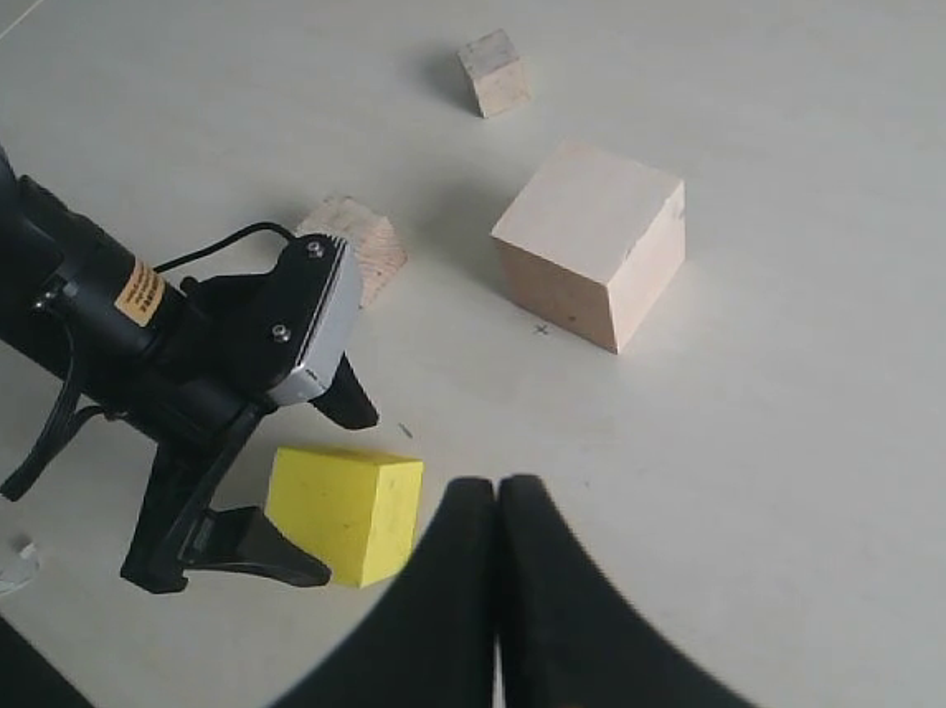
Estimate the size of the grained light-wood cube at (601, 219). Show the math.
True size ~ 11.0 cm
Opposite edges: (548, 320), (633, 160)
Size in pixels = sqrt((633 - 548)**2 + (320 - 160)**2) = 181 px
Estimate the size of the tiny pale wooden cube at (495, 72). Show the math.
True size ~ 5.4 cm
Opposite edges: (482, 38), (509, 107)
Size in pixels = sqrt((509 - 482)**2 + (107 - 38)**2) = 74 px
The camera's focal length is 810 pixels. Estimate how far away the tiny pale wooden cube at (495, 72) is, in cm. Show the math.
Depth = focal length * true size / size in pixels = 810 * 5.4 / 74 = 59.1 cm
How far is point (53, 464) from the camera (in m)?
0.54
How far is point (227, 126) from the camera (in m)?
0.68
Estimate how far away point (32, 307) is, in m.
0.30
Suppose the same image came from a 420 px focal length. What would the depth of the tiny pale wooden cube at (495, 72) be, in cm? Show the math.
Depth = focal length * true size / size in pixels = 420 * 5.4 / 74 = 30.6 cm
